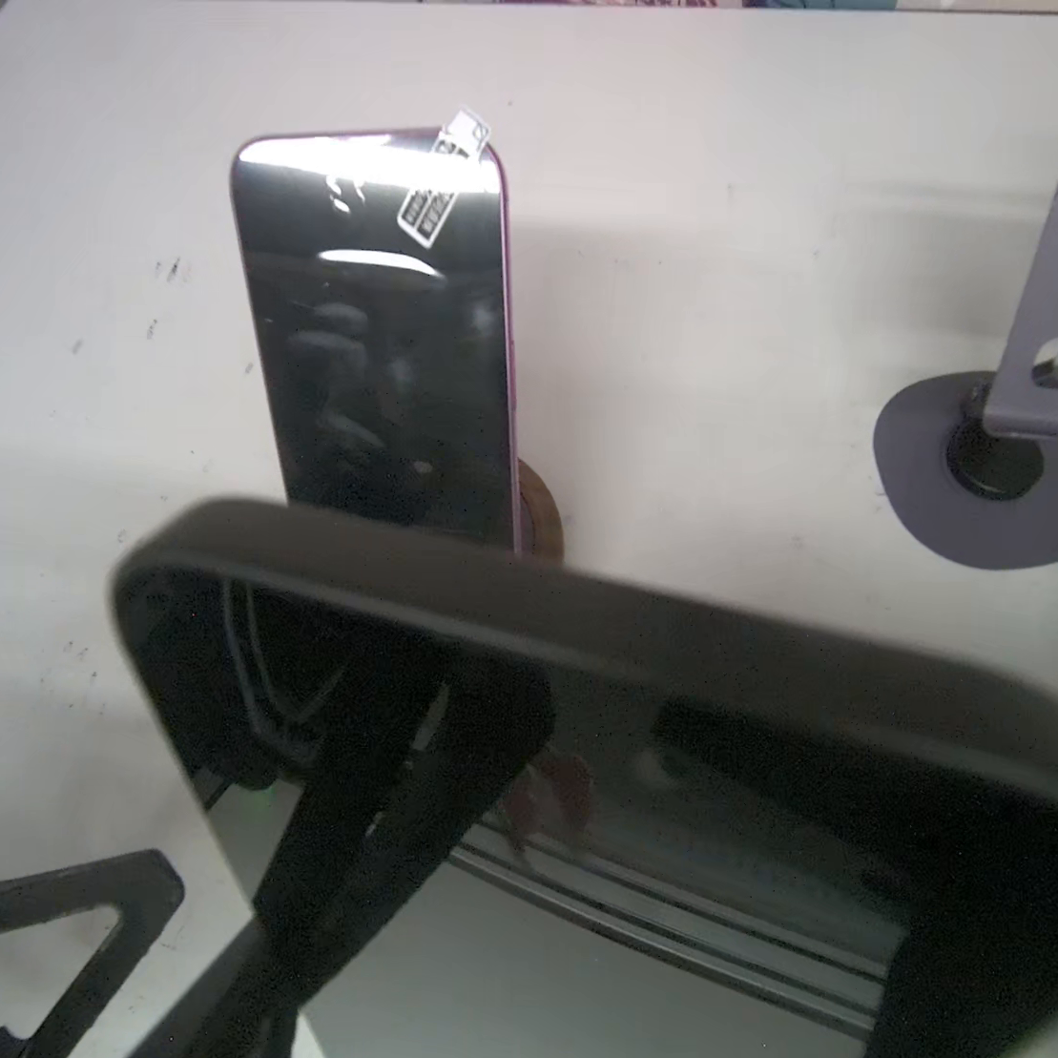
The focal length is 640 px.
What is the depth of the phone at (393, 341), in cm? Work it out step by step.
Physical size ≈ 7.0 cm
Opposite edges: (259, 347), (509, 336)
Apparent size = √((509 − 259)² + (347 − 336)²) = 250 px
Depth = focal length × physical size ÷ apparent size = 640 × 7.0 ÷ 250 = 17.9 cm
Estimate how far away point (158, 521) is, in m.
0.29
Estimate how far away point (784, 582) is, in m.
0.25
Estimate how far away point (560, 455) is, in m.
0.28
